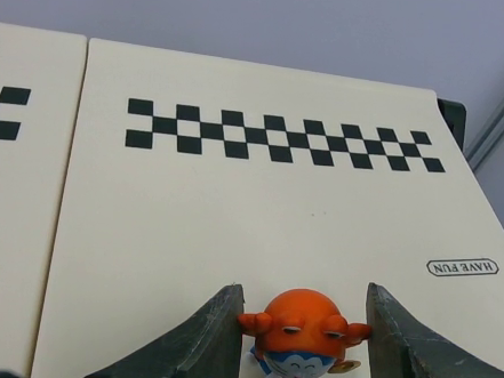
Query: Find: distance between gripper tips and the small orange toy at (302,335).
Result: 21mm.
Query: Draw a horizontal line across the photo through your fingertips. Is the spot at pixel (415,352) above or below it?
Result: Below.
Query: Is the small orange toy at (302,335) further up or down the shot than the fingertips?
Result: Down.
